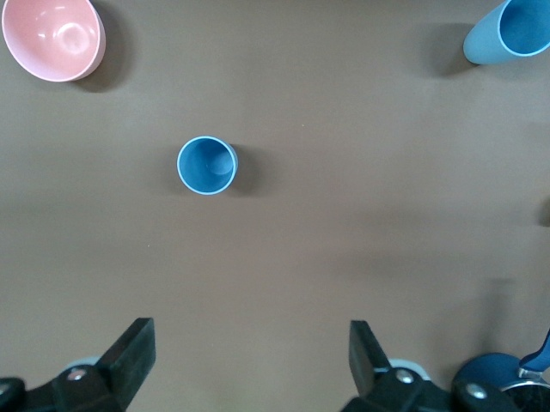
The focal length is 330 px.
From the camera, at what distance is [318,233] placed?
57.4cm

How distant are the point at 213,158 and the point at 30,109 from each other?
1.007 feet

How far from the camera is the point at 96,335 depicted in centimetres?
62.5

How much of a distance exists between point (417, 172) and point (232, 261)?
34.9 cm

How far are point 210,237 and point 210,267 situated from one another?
0.184 feet

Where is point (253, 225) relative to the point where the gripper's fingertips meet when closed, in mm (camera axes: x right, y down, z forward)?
(-31, -29, 409)

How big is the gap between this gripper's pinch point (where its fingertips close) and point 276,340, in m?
0.496

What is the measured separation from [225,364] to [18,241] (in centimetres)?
43.6

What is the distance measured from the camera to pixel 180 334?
0.622 metres

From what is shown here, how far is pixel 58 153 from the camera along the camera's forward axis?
0.549 metres

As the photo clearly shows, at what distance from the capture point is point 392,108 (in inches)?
20.79

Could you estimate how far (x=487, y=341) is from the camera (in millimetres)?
617

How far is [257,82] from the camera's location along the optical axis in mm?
522

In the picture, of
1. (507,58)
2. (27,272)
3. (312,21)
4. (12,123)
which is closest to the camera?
(507,58)

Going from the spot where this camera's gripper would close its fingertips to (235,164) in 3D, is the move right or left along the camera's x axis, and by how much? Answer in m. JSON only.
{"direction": "left", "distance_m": 0.045}

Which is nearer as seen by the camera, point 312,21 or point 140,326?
point 140,326

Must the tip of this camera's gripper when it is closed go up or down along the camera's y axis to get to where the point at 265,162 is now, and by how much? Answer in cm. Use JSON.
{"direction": "up", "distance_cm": 13.4}

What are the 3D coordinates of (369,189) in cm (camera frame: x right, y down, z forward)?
(15.4, -3.0, 55.6)

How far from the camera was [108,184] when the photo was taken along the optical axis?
0.560 m

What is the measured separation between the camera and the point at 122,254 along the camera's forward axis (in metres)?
0.587

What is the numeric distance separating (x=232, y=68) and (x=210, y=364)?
53.6 cm

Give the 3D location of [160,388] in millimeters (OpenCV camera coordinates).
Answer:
(-230, 357, 650)

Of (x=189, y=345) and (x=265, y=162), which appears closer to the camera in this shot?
(x=265, y=162)

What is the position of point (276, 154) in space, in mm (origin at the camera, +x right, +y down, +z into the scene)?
(-2, -87, 546)

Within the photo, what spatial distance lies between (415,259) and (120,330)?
0.557 metres

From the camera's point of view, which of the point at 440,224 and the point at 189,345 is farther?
the point at 189,345

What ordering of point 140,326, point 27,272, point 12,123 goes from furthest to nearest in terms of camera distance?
point 27,272 > point 12,123 > point 140,326
